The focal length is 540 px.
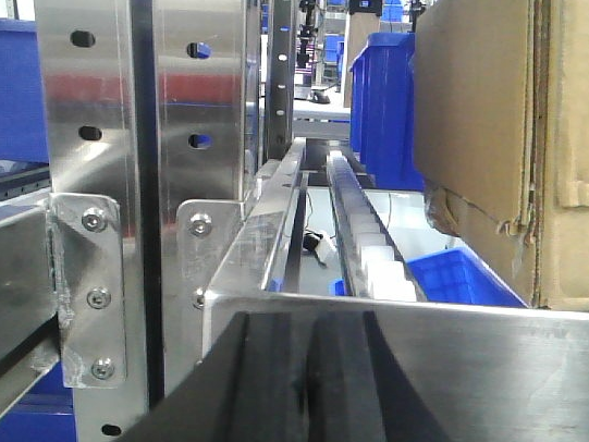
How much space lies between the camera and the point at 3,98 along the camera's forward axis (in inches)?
28.77

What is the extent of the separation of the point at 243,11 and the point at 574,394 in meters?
0.217

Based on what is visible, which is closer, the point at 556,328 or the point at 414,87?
the point at 556,328

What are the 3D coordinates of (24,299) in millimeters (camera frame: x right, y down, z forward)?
(-144, 42, 292)

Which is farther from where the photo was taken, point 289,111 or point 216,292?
point 289,111

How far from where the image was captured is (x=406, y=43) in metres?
0.575

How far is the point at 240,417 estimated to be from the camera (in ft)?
0.239

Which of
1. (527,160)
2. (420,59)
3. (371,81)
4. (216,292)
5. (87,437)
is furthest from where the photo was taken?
(371,81)

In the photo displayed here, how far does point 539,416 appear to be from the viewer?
172 millimetres

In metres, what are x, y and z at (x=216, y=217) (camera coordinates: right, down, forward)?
(-0.045, -0.002, 0.307)

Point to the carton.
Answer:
[505,118]

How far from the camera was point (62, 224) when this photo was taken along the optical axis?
0.301 metres

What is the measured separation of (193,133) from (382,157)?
37.6 cm

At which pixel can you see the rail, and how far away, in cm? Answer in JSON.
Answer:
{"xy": [505, 358], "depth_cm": 16.7}

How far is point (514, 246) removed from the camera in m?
0.252

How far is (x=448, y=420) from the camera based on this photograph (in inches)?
6.61

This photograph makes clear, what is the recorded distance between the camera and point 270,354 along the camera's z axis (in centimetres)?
8.7

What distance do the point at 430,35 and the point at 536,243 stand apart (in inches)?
8.02

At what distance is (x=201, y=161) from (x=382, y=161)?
37.0 cm
